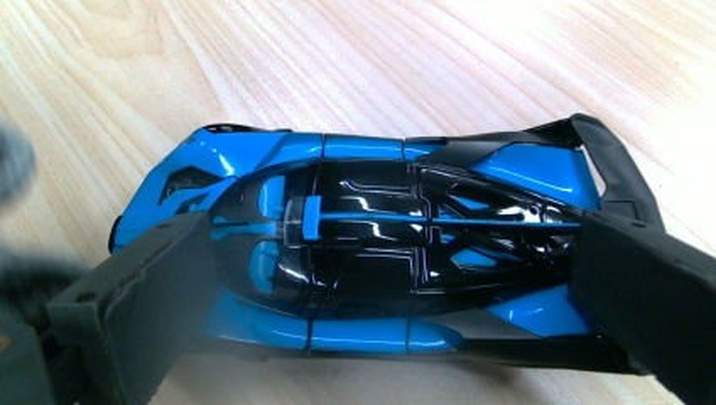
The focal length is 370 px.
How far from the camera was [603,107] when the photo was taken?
5.83 inches

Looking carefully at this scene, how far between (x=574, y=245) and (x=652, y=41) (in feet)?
0.469

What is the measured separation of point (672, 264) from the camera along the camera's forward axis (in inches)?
2.36

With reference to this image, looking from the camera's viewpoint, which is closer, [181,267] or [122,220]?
[181,267]

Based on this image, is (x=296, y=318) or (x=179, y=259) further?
(x=296, y=318)

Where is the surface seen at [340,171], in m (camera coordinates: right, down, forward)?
(-0.004, -0.008, 0.090)

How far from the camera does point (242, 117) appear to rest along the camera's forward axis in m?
0.145

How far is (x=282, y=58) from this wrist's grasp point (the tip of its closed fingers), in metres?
0.092

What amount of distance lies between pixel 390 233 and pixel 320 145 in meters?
0.032

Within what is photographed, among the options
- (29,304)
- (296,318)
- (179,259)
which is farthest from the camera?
(29,304)

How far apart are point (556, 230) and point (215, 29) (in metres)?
0.161

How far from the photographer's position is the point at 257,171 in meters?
0.094

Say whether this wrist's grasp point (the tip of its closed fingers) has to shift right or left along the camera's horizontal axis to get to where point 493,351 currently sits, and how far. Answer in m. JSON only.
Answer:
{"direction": "right", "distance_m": 0.024}

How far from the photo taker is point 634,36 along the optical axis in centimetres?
16.4

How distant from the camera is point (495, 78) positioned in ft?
0.504

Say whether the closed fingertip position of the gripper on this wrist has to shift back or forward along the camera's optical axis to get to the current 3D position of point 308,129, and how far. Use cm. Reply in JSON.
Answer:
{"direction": "forward", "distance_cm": 3.1}

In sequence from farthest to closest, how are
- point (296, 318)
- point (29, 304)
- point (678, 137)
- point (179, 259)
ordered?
point (678, 137)
point (29, 304)
point (296, 318)
point (179, 259)

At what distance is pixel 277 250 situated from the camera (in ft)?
0.275

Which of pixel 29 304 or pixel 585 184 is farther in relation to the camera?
pixel 29 304

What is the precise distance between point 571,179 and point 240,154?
0.270 ft

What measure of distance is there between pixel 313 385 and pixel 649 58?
18.9cm

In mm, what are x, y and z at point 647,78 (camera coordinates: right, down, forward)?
(123, -52, 154)

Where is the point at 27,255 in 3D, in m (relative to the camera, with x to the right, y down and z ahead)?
(-0.111, 0.018, 0.123)

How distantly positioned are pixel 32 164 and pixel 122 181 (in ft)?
0.119

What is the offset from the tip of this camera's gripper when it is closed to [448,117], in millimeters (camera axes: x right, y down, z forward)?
(27, -40, 33)

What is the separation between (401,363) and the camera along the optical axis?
4.31 inches

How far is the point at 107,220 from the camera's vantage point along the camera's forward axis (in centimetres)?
12.8
